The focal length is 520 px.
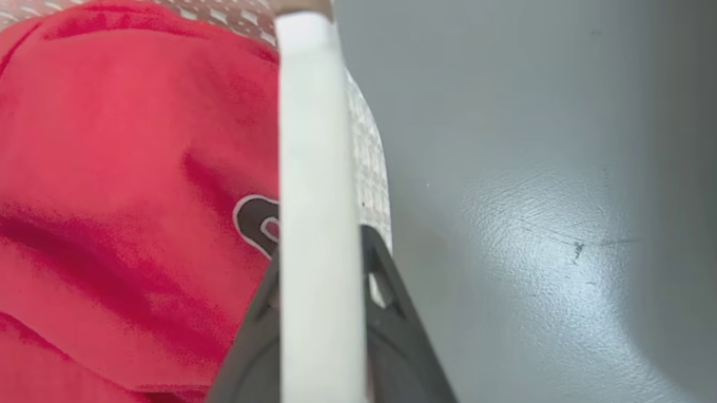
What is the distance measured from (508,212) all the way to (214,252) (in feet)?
0.900

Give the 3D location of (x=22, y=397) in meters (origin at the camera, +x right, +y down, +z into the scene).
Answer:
(-0.115, 0.067, 0.165)

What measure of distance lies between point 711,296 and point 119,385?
1.190ft

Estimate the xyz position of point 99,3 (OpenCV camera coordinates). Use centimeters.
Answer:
(-9.0, -6.9, 17.2)

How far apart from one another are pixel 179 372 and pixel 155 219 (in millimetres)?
48

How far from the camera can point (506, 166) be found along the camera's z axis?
0.385 meters

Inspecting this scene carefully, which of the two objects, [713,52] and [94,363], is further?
[713,52]

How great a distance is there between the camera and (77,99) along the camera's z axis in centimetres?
15.8

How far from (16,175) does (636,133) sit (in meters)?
0.368

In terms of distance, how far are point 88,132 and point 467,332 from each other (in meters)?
0.306

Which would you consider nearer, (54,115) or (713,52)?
(54,115)

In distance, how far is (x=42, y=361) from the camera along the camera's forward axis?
16.5 centimetres

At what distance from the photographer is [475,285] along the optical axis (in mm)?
386

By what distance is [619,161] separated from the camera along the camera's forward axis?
370 millimetres

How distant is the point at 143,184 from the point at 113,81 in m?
0.035

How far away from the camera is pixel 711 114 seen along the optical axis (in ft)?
1.177

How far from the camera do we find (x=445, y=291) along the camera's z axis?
0.389m

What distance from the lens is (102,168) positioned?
154mm

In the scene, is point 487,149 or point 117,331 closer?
point 117,331

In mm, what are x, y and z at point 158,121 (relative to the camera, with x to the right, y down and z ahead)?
(-60, -24, 150)

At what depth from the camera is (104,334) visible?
155 mm
